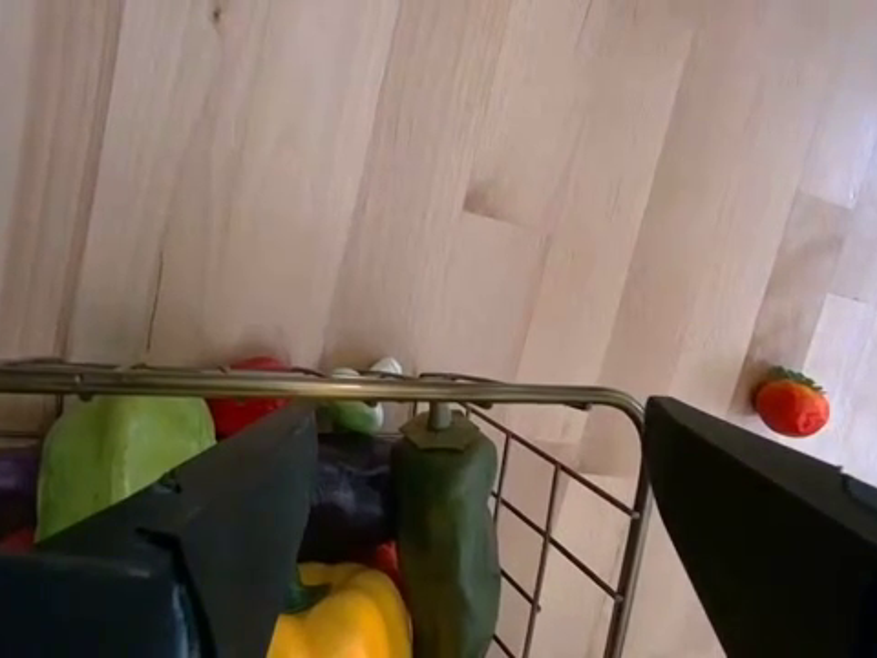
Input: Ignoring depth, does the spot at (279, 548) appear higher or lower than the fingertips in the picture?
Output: lower
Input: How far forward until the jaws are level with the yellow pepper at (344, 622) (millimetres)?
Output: 48 millimetres
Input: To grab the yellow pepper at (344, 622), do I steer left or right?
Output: left
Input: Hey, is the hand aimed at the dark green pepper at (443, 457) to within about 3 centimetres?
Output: no
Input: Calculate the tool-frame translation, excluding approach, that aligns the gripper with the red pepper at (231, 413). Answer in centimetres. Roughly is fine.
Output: left: 8 centimetres, down: 5 centimetres
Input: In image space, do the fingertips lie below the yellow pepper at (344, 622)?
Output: no
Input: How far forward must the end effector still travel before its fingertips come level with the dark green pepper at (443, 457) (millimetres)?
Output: 70 millimetres
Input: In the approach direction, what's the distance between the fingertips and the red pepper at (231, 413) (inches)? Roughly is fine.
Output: 4 inches
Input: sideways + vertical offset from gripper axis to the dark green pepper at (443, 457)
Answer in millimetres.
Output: left: 3 millimetres, down: 51 millimetres
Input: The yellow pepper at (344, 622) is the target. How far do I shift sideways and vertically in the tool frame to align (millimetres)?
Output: left: 34 millimetres, down: 99 millimetres
